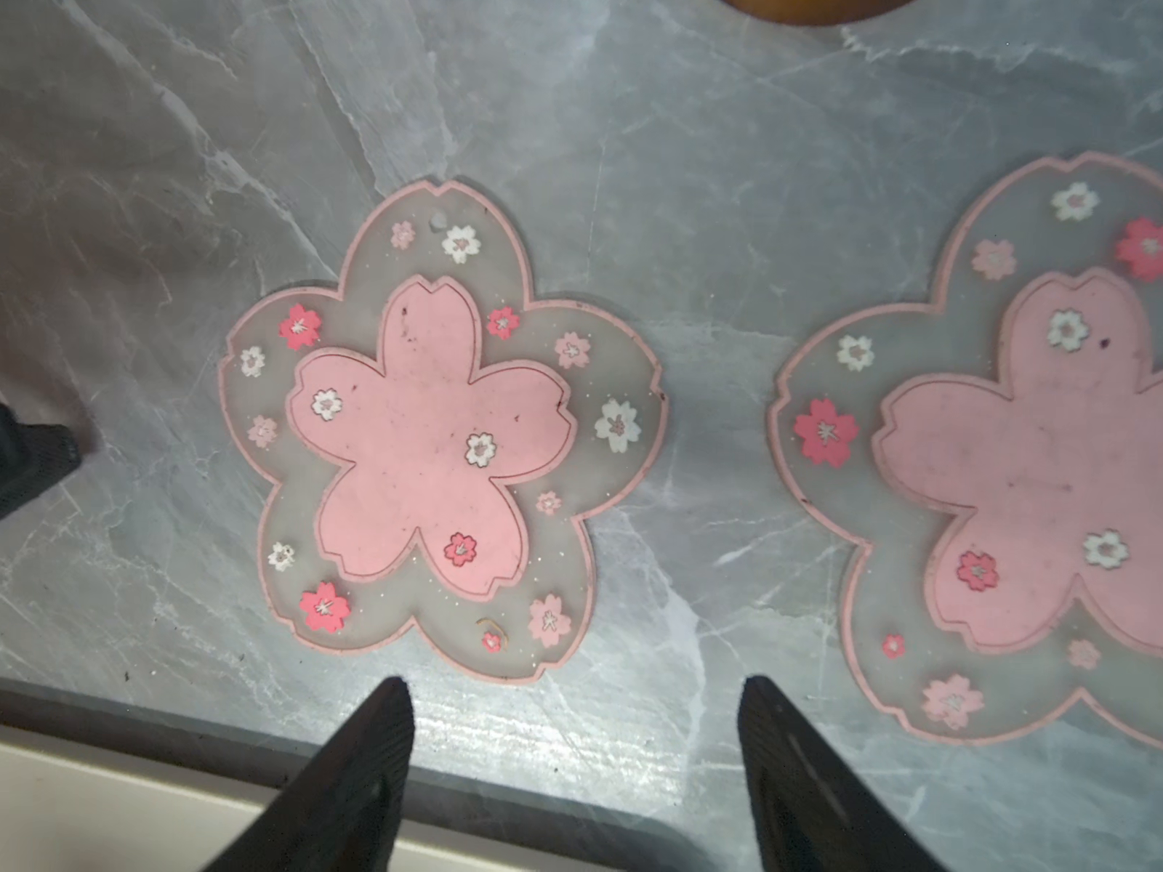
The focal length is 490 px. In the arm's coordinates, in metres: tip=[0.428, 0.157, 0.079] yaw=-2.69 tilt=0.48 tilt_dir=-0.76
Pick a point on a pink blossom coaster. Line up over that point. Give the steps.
Pink blossom coaster: pixel (443, 413)
Spot straight below the gripper: (605, 585)
Gap right in the image ≈ -0.054 m
Gap up in the image ≈ 0.052 m
Image right, in the arm's axes = (cos(yaw), sin(yaw)) = (cos(-2.69), sin(-2.69)) = (-0.900, -0.436)
Image up, in the arm's axes = (-sin(yaw), cos(yaw)) = (0.436, -0.900)
Move = gap right × image right + gap up × image up = -0.054 × (-0.900, -0.436) + 0.052 × (0.436, -0.900) = (0.071, -0.023) m
Target = tip + move = (0.428, 0.157) + (0.071, -0.023) = (0.499, 0.134) m
Distance to move = √(0.071² + (-0.023)²) = 0.075 m
Lined up before the move (within 0.02 m)? 0.075 ≥ 0.02, so no
